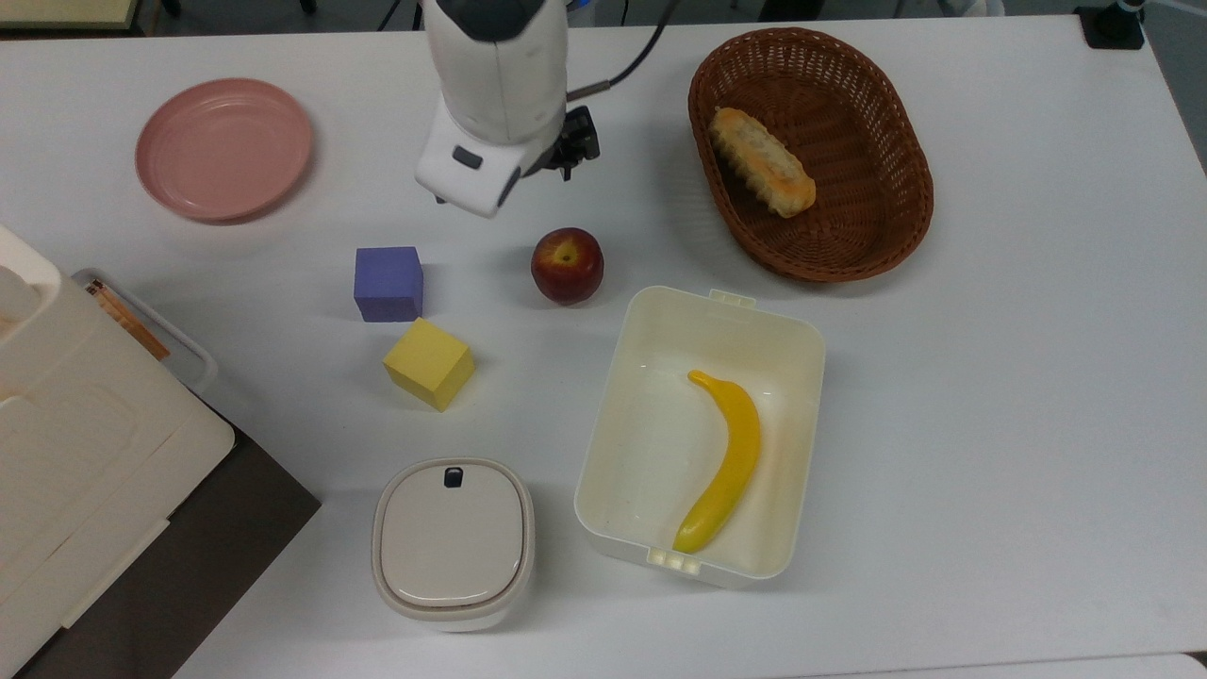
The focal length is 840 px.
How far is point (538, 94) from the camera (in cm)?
53.1
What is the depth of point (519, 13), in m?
0.460
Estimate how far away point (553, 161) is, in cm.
72.4
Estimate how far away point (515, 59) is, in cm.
48.0
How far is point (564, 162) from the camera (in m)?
0.737
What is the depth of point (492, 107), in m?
0.530
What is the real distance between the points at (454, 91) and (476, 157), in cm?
6.9
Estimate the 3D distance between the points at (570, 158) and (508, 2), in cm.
29.3
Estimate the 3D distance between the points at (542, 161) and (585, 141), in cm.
6.3
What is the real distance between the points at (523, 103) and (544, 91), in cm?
1.5
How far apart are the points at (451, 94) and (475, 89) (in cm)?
5.8
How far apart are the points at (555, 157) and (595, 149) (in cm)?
3.7
